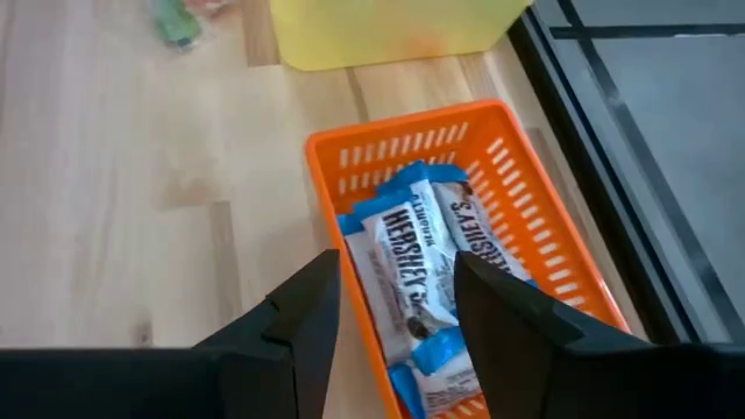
fingertip plane to the orange basket seen at (530, 210)	9.1 centimetres
the orange basket seen at (530, 210) horizontal side vs hand	right
